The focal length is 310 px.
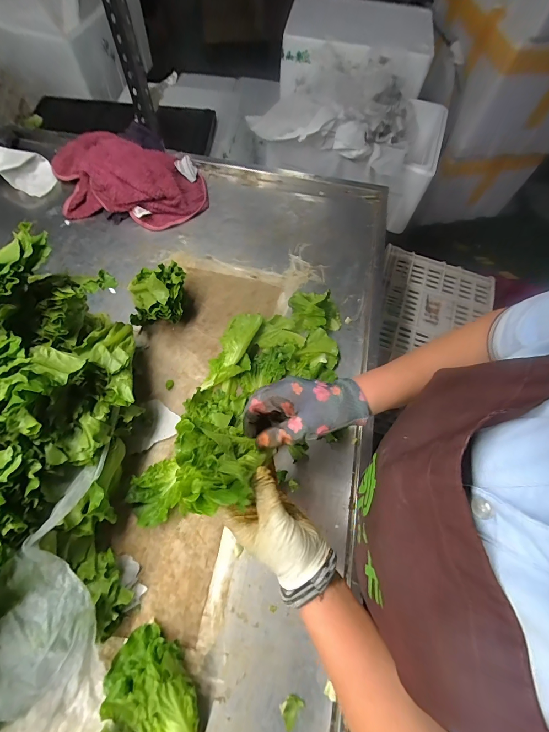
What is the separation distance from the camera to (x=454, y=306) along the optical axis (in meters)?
0.854

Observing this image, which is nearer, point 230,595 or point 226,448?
point 226,448

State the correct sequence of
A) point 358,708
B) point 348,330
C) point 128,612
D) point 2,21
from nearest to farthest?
point 358,708, point 128,612, point 348,330, point 2,21

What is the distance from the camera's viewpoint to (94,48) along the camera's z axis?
1.206 metres

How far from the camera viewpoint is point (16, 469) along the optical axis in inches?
11.91

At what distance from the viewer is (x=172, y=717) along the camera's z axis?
0.330 meters

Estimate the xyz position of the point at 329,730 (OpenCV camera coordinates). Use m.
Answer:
(0.063, 0.412, 0.356)

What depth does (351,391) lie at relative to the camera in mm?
331

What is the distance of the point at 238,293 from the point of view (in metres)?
0.575

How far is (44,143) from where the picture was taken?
70.3 cm

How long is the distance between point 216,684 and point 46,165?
938 mm

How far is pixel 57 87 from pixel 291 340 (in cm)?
155.3

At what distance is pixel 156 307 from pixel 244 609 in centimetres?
43.4

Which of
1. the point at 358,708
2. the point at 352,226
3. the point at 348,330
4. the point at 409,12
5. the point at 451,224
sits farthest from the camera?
the point at 451,224

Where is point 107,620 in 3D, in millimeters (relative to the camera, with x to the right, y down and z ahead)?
(-186, 284, 351)

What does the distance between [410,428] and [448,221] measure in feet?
5.583

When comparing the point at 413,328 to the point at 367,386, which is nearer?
the point at 367,386

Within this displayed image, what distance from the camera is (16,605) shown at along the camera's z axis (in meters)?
0.291

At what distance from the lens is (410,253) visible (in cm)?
91.9

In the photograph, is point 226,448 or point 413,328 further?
point 413,328

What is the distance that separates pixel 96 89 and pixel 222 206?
1.215 metres

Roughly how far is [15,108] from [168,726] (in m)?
1.670

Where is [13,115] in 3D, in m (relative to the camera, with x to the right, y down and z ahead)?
(-0.897, -0.861, 1.079)
